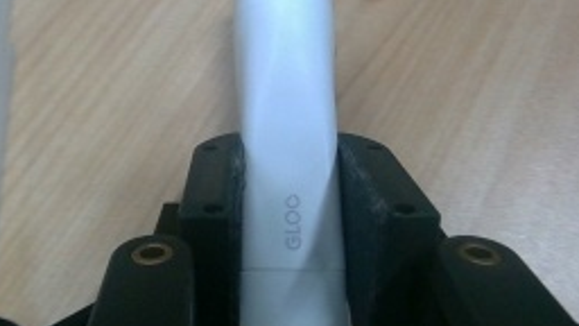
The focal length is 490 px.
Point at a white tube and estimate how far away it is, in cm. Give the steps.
Location: (292, 261)
Opposite edges: (242, 138), (335, 136)
Span in the image = √((335 − 242)² + (138 − 136)²) = 93 px
Physical span ≈ 1.8 cm
Depth = focal length × physical span ÷ span in the image = 490 × 1.8 ÷ 93 = 9.5 cm
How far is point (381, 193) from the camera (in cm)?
7.8
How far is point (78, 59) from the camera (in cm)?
13.8
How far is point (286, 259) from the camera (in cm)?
8.7
